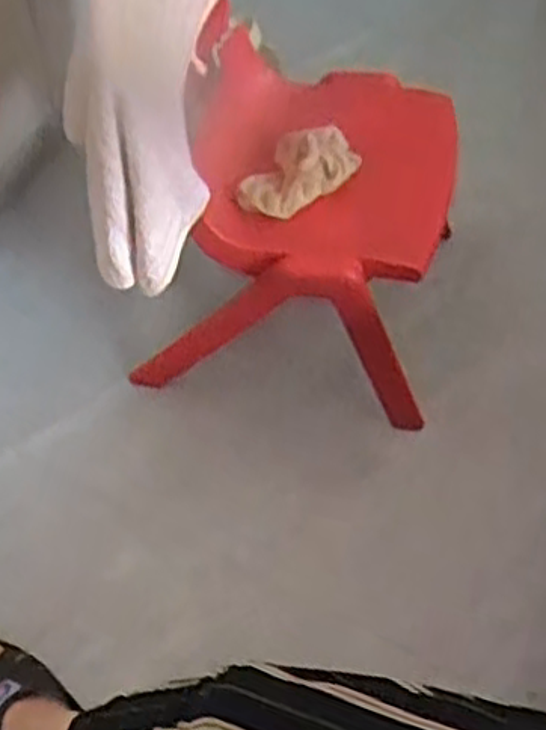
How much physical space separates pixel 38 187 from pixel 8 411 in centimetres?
29.9

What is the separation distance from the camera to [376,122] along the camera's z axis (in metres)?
1.039

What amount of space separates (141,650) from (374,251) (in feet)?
2.026

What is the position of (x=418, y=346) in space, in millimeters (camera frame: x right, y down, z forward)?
(175, -22, 1126)

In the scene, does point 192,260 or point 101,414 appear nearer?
point 101,414

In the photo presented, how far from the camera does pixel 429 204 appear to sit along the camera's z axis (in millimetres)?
1211

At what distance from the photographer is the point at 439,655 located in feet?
3.194

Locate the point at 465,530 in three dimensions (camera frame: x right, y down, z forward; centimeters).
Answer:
(24.8, 21.4, 119.3)

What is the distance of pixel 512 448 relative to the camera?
3.823 ft

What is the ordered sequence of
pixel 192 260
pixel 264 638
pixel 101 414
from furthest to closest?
pixel 192 260, pixel 101 414, pixel 264 638

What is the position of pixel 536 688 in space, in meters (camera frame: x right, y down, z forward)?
(0.275, 0.338, 0.958)

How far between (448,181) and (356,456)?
0.361m

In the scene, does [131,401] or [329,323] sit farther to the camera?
[131,401]

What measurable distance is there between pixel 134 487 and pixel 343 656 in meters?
0.306

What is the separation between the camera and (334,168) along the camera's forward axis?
1011 millimetres

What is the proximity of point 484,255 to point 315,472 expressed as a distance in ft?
1.367

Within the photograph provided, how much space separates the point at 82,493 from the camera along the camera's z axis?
1.041m

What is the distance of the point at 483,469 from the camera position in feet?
3.836

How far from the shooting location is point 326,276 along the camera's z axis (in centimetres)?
96.3

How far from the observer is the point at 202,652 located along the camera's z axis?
37.99 inches

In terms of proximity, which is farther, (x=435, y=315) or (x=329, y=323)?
(x=435, y=315)

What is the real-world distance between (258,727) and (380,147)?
2.435 feet

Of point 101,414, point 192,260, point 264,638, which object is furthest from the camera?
point 192,260
